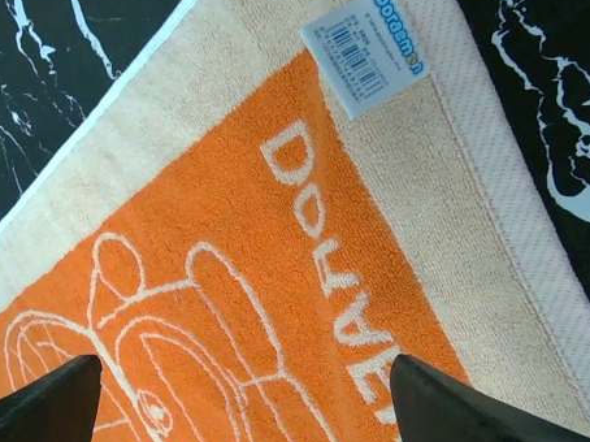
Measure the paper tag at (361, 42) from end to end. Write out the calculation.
Actual span ≈ 3.5 cm
Edge pixels: (342, 6), (391, 96)
Span in pixels = √((391 - 342)² + (96 - 6)²) = 102 px
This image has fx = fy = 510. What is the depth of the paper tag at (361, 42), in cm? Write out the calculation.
Distance = focal length · actual span / span in pixels = 510 · 3.5 / 102 = 17.5 cm
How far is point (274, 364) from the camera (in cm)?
27.8
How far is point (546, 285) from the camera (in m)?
0.187
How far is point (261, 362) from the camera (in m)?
0.283
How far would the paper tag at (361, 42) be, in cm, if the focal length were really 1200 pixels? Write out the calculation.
Distance = focal length · actual span / span in pixels = 1200 · 3.5 / 102 = 41.2 cm
